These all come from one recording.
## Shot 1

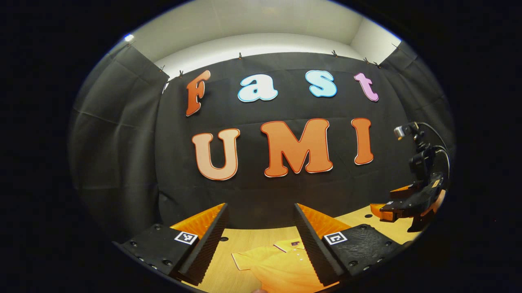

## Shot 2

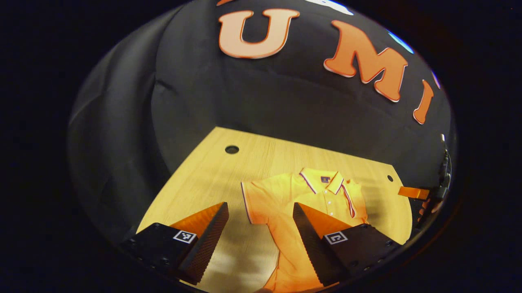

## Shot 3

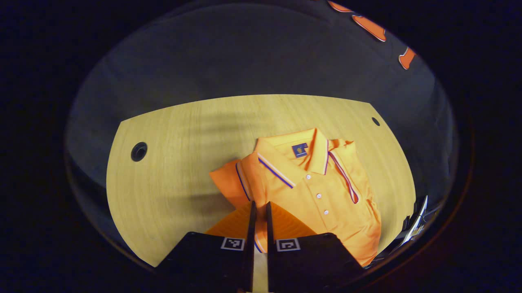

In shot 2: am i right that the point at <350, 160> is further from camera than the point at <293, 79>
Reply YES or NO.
YES.
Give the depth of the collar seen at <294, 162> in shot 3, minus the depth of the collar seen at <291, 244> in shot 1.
-20.9 centimeters.
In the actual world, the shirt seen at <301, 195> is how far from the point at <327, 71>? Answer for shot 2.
49.0 centimeters.
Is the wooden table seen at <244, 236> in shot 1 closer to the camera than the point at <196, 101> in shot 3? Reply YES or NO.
NO.
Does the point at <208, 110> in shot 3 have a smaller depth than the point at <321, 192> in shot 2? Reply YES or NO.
YES.
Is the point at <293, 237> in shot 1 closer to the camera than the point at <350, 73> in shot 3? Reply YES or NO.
NO.
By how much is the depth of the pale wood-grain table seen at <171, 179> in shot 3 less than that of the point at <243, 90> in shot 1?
52.7 centimeters.
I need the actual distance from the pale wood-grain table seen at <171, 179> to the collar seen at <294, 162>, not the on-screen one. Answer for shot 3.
25.1 centimeters.
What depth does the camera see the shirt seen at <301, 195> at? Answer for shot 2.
36.9 centimeters.
